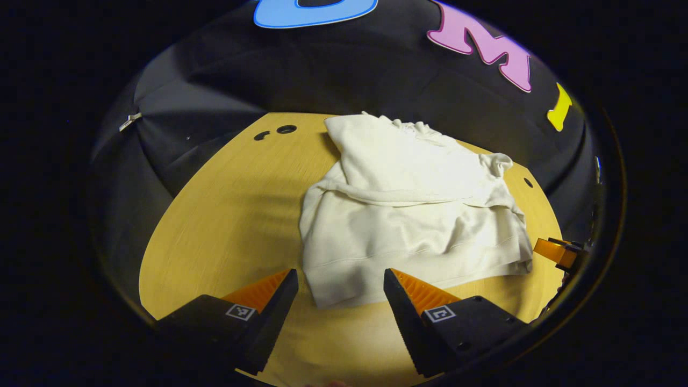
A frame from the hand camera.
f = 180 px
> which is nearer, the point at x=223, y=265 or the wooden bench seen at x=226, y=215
point at x=223, y=265
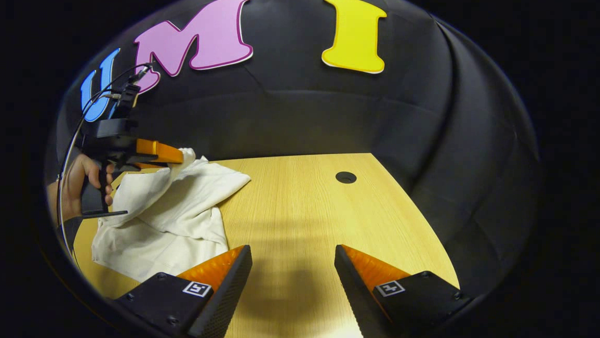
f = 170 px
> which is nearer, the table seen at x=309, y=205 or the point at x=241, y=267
point at x=241, y=267
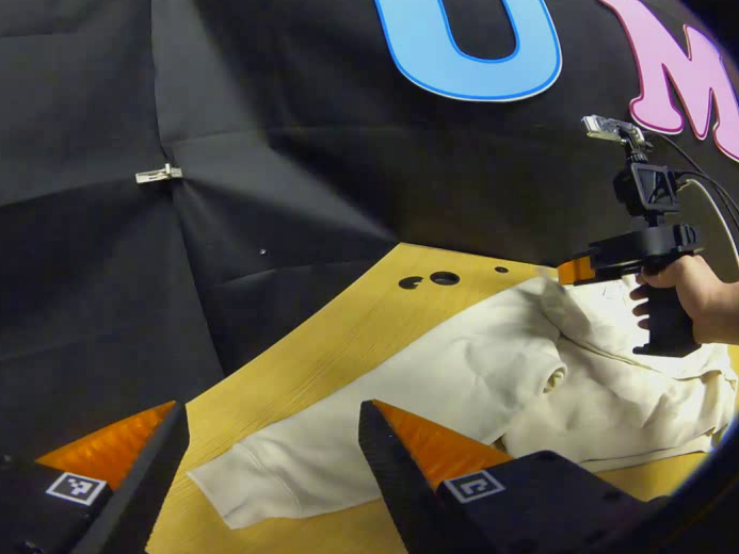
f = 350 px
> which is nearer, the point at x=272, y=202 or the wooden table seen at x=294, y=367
wooden table seen at x=294, y=367
